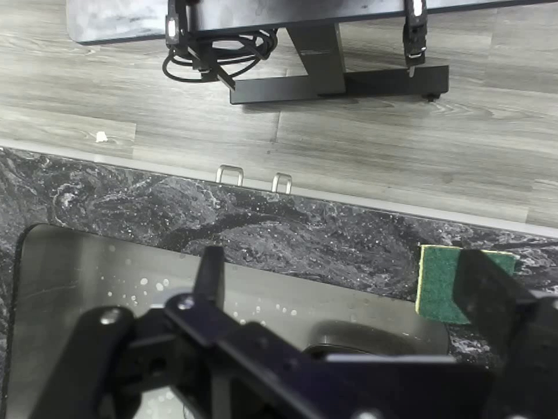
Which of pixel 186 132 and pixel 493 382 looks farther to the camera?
pixel 186 132

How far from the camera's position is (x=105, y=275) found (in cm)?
67.0

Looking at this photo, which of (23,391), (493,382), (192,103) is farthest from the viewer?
(192,103)

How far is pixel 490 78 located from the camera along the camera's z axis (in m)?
1.271

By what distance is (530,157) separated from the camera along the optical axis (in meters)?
1.267

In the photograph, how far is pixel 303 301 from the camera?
612 millimetres

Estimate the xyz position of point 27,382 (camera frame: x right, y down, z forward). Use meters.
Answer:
(-0.347, 0.238, 0.577)

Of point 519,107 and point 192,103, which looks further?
point 192,103

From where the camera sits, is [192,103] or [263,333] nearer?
[263,333]

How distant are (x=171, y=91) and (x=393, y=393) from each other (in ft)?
4.901

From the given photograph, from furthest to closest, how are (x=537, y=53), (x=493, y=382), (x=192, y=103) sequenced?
1. (x=192, y=103)
2. (x=537, y=53)
3. (x=493, y=382)

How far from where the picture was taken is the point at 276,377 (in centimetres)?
8.1

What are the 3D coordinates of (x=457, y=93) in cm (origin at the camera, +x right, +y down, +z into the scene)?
(52.9, -34.5, 129.2)

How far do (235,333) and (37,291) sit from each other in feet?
1.895

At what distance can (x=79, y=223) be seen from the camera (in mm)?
499

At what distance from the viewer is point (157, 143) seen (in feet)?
4.842

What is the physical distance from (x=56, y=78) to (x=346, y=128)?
3.513ft

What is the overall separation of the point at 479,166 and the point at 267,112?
67.2 centimetres

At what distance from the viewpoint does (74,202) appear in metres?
0.498

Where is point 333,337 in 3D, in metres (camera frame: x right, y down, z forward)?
(0.077, 0.181, 0.608)

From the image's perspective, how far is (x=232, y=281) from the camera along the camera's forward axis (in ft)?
2.054

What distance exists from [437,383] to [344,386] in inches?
1.00

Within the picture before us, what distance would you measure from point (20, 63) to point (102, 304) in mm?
1337
